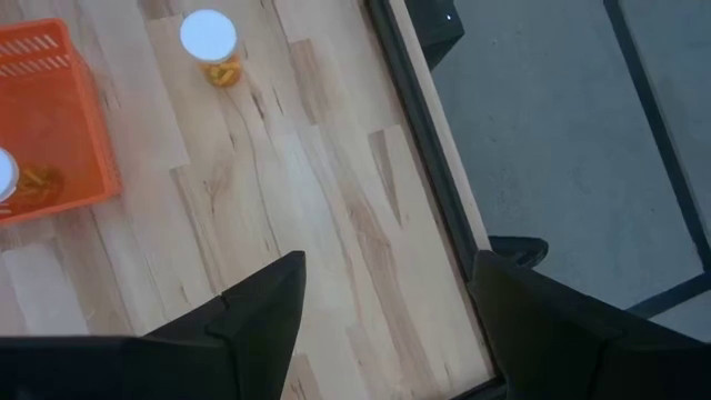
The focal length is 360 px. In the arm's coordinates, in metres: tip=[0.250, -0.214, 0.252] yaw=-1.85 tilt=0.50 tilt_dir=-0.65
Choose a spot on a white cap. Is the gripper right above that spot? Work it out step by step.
White cap: pixel (8, 166)
Going straight down, the gripper lands at: (317, 246)
Offset right in the picture: about -0.234 m
Offset up in the picture: about 0.060 m
Picture right, in the arm's axes = (cos(yaw), sin(yaw)) = (cos(-1.85), sin(-1.85)) = (-0.276, -0.961)
Picture up, in the arm's axes = (-sin(yaw), cos(yaw)) = (0.961, -0.276)
Move = offset right * picture right + offset up * picture up = -0.234 * (-0.276, -0.961) + 0.060 * (0.961, -0.276) = (0.122, 0.208) m
New position = tip + move = (0.250, -0.214) + (0.122, 0.208) = (0.372, -0.006) m
Length of the move = sqrt(0.122^2 + 0.208^2) = 0.241 m
Lined up (within 0.02 m)? 0.241 >= 0.02, so no
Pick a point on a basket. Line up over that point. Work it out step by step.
Basket: pixel (52, 127)
Going straight down, the gripper lands at: (317, 246)
Offset right in the picture: about -0.247 m
Offset up in the picture: about 0.110 m
Picture right, in the arm's axes = (cos(yaw), sin(yaw)) = (cos(-1.85), sin(-1.85)) = (-0.276, -0.961)
Picture up, in the arm's axes = (-sin(yaw), cos(yaw)) = (0.961, -0.276)
Move = offset right * picture right + offset up * picture up = -0.247 * (-0.276, -0.961) + 0.110 * (0.961, -0.276) = (0.174, 0.207) m
New position = tip + move = (0.250, -0.214) + (0.174, 0.207) = (0.424, -0.007) m
Length of the move = sqrt(0.174^2 + 0.207^2) = 0.270 m
Lined up already (within 0.02 m)? 0.270 >= 0.02, so no
